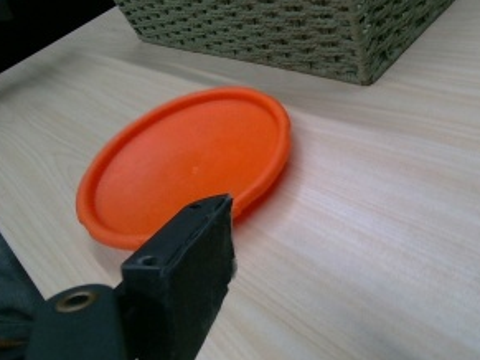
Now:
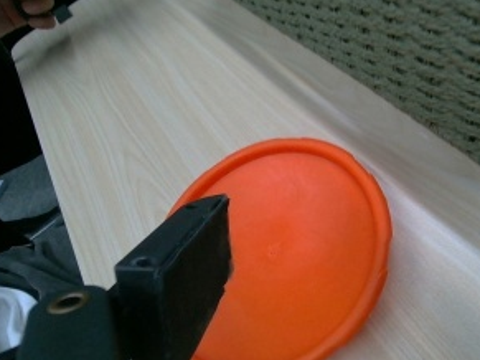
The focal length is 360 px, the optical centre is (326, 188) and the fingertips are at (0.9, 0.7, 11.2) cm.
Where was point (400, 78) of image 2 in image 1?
[281, 35]
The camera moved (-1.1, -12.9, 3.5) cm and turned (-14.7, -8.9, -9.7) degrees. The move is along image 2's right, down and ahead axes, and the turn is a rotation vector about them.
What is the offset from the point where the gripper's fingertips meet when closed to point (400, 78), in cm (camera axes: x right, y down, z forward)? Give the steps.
Match in image 1: (281, 35)
Lens distortion: small
Corrected for the turn = (281, 35) rotated by (14.7, 8.9, 9.7) degrees = (374, -91)
Disparity in y = -91 - 78 = -169 px
Pixels from centre = -91 - 188 = -279 px
Depth = (focal length * move down - pixels from centre * move ahead) / disparity = (360 * (-12.9) - (-279) * 3.5) / (-169) = (-4644 - (-976.5)) / (-169) = -3667.5 / (-169) = 21.7 cm
Right of the camera = (x - centre x) * depth / focal length = (400 - 326) * 21.7 / 360 = 4.5 cm
Down from the camera = (y - centre y) * depth / focal length = (78 - 188) * 21.7 / 360 = -6.6 cm
Offset = (right, down, depth) - fingertips = (4.5, -6.6, 21.7) - (0.9, 0.7, 11.2) = (3.6, -7.3, 10.5) cm
Between the fingers? no
